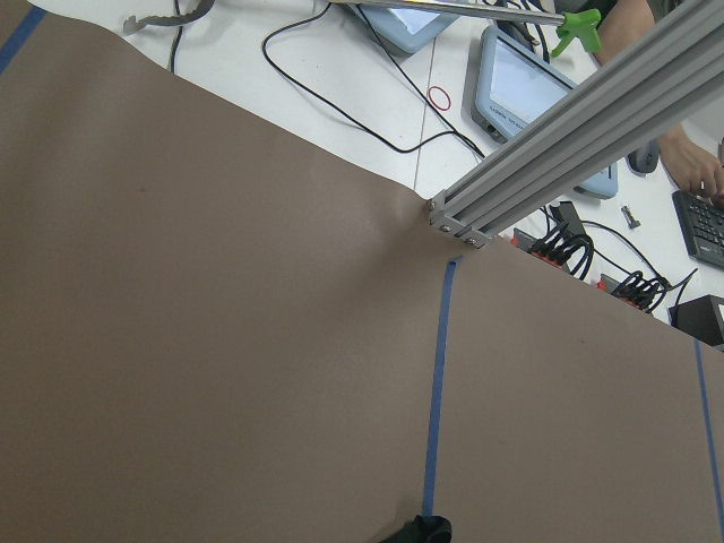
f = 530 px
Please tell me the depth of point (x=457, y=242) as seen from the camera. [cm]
53
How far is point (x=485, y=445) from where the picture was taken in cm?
46
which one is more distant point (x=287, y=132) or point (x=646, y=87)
point (x=287, y=132)
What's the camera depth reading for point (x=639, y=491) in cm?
53
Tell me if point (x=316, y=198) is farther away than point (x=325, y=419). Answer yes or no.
yes
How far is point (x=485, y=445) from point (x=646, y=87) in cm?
30
